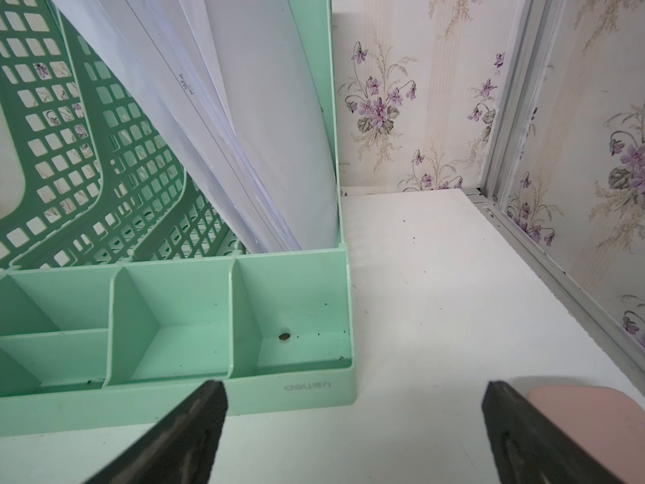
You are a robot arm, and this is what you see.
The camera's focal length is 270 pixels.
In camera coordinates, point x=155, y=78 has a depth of 0.18 meters.
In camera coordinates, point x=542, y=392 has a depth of 0.17 meters.
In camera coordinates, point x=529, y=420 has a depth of 0.07 meters.
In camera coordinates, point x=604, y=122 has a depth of 0.28 meters.
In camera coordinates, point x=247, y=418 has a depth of 0.20 meters.
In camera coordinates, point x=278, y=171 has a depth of 0.26 meters.
